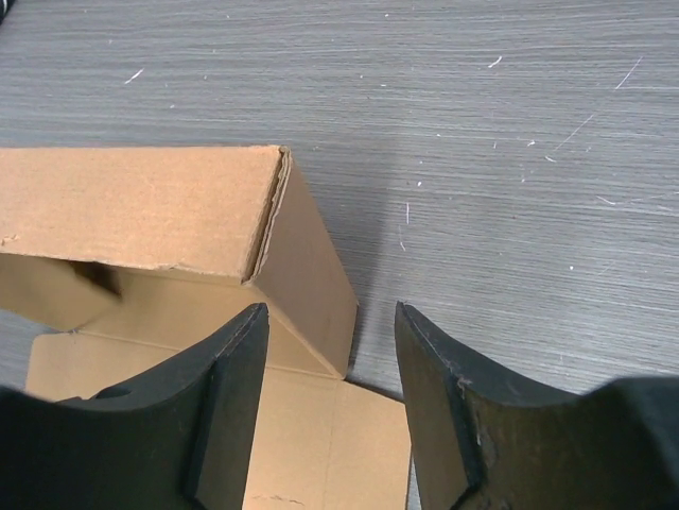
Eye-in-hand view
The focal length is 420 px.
How much more forward travel do the fingers need to be level with the box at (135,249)? I need it in mm. Leave out the unit.

26

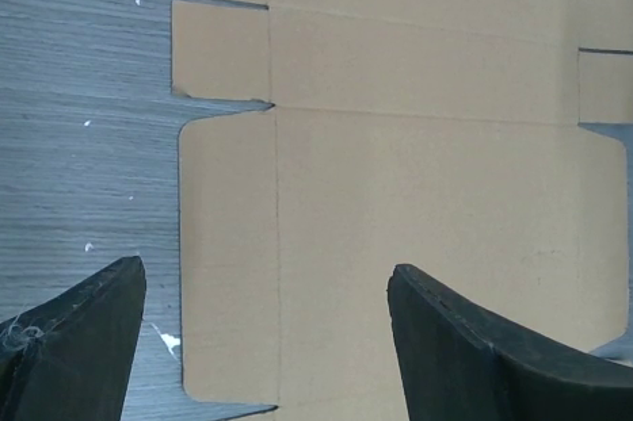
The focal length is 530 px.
How much more forward travel do the fingers need to be level with the cardboard at (423,18)? I need it in mm. Leave out the unit.

241

